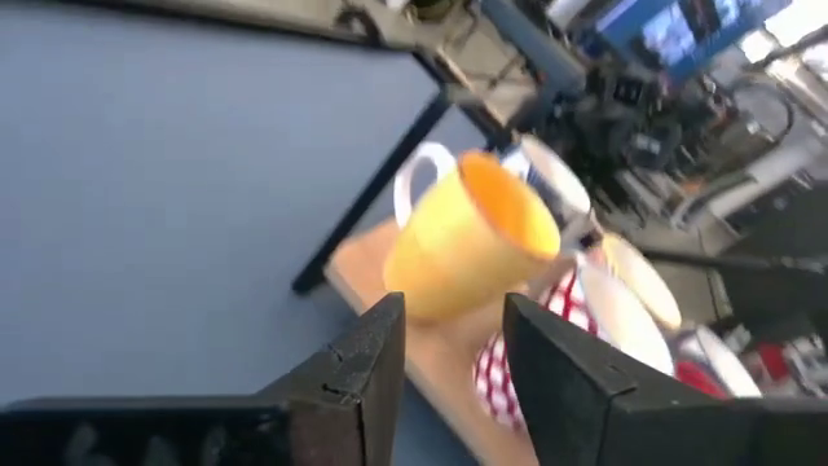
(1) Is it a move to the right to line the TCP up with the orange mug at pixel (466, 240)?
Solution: Yes
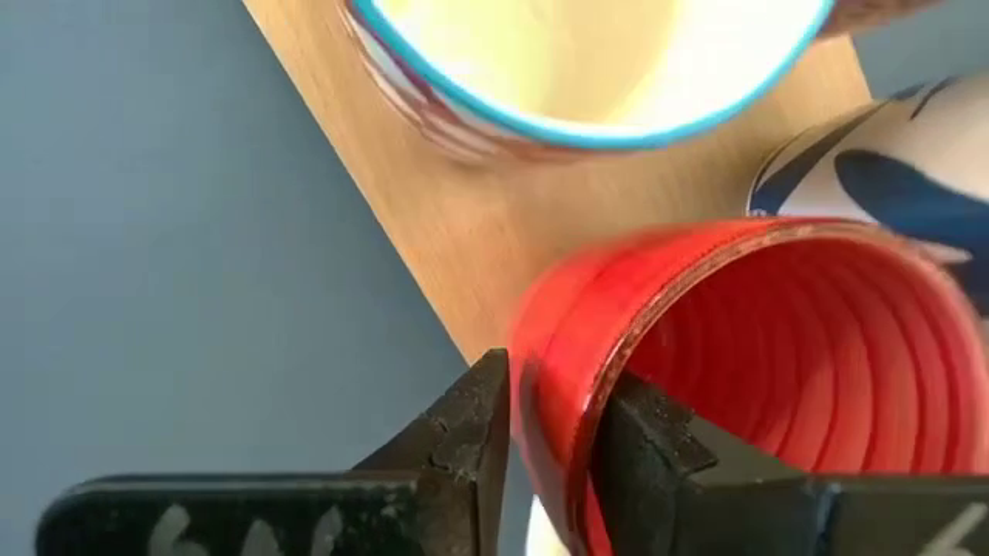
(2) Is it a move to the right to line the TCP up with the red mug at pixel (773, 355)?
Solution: Yes
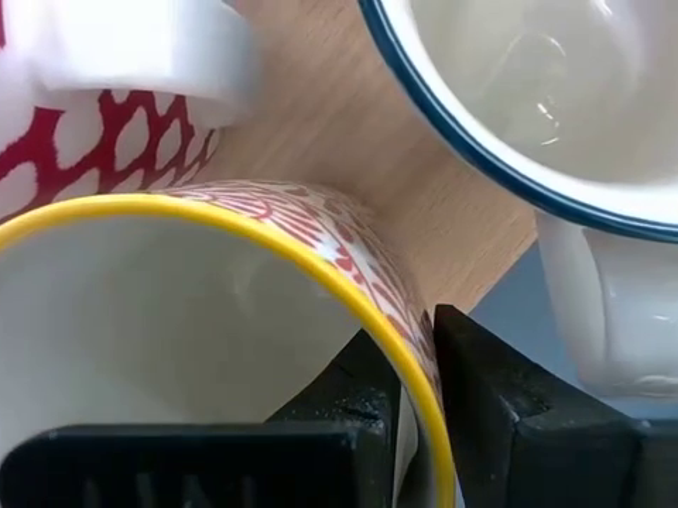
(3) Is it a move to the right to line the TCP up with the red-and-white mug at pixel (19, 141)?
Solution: No
